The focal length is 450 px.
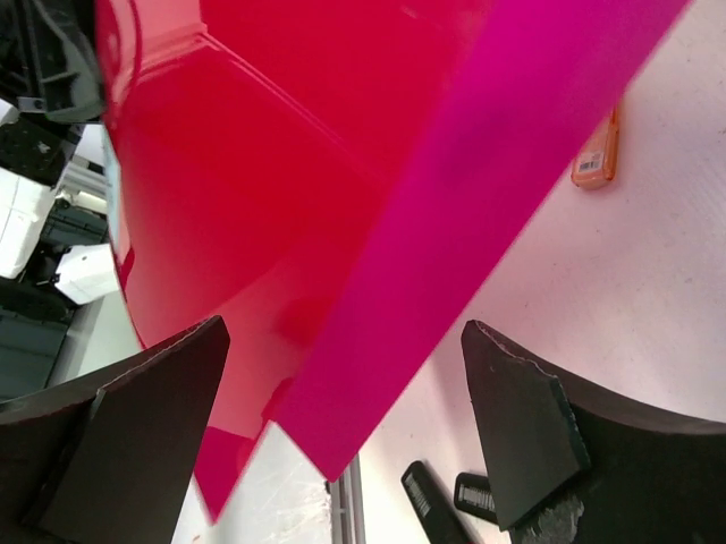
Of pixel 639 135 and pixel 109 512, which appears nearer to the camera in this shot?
pixel 109 512

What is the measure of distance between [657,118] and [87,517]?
0.339 meters

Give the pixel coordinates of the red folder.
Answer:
(296, 170)

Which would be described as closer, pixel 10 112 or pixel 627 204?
pixel 627 204

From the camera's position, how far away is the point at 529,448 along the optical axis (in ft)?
0.302

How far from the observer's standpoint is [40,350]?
2.120 m

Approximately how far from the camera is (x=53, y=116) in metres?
0.291

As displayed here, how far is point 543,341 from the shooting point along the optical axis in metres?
0.289

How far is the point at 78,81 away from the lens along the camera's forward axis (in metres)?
0.265

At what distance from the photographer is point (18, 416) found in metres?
0.066

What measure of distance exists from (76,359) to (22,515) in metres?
2.606

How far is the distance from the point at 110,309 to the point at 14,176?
2.276m

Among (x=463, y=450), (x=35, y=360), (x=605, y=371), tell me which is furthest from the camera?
(x=35, y=360)

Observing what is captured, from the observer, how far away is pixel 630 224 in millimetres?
268

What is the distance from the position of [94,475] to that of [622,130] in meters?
0.336

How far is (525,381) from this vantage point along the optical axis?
0.308ft

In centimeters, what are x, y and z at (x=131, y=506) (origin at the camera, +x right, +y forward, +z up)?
(-4.7, 8.8, -4.6)

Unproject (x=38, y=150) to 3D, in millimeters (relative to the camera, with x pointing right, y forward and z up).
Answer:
(-298, 402, 118)

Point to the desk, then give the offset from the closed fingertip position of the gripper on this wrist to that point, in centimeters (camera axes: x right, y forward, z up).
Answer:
[635, 285], offset (16.3, 10.4, 1.3)
